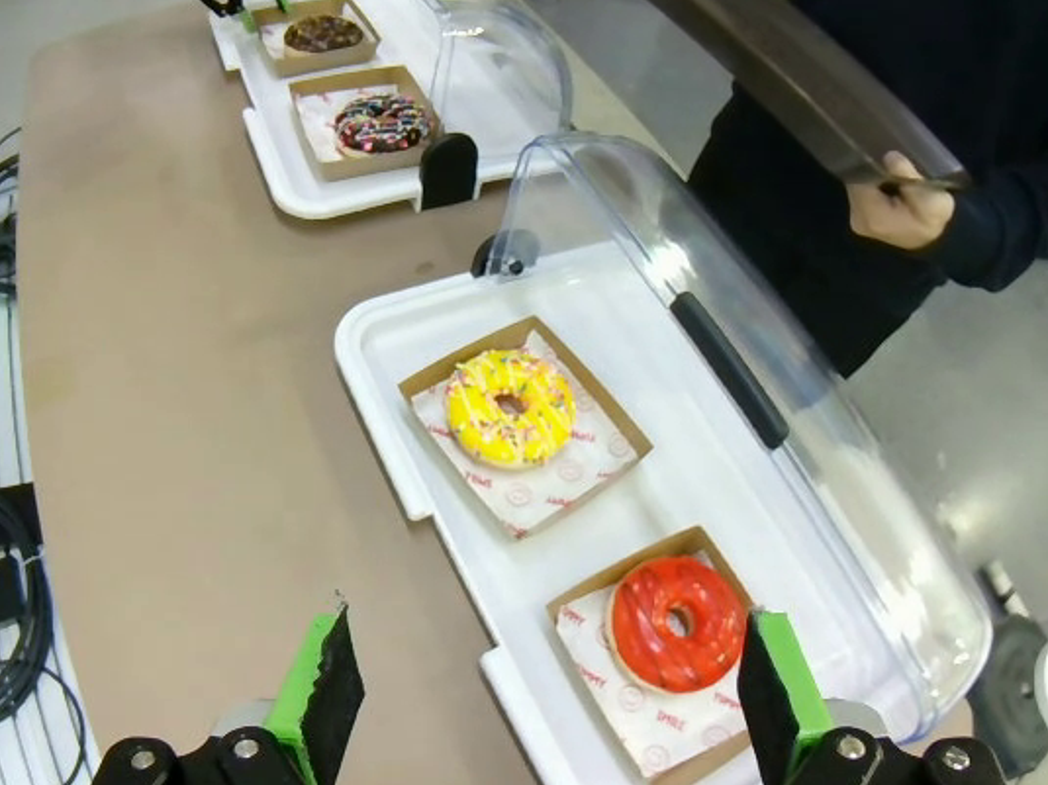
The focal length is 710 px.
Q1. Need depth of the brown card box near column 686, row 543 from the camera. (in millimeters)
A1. Close to 481 millimeters.

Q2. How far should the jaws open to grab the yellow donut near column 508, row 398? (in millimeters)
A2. Somewhere near 94 millimeters.

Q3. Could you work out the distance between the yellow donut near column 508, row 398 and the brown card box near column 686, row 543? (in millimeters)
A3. The distance is about 163 millimeters.

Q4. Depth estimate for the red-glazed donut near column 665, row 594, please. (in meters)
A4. It's roughly 0.451 meters from the lens.

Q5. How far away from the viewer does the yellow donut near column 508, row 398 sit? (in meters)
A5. Depth: 0.510 meters.

